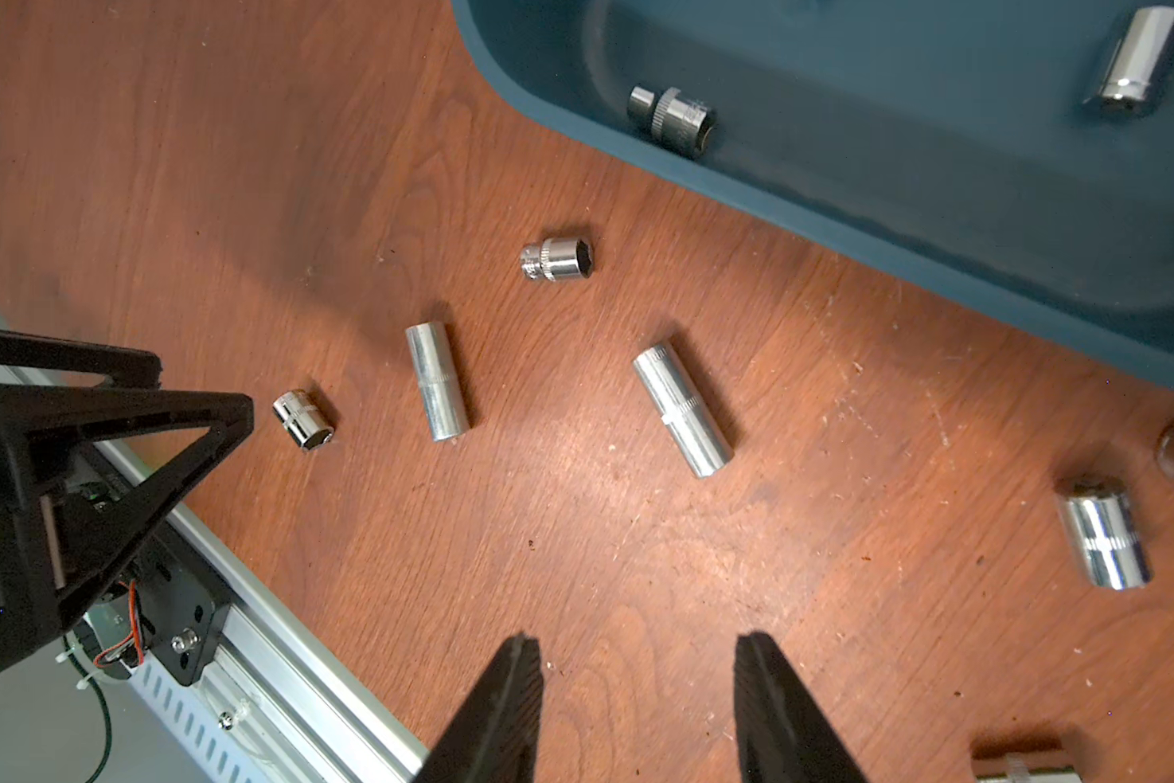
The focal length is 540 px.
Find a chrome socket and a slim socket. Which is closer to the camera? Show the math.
Chrome socket: at (308, 426), depth ≈ 26.5 cm
Slim socket: at (424, 337), depth ≈ 22.9 cm
Depths: 22.9 < 26.5
Closer: slim socket
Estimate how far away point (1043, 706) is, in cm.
17.4
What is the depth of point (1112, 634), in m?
0.165
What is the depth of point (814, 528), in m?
0.193
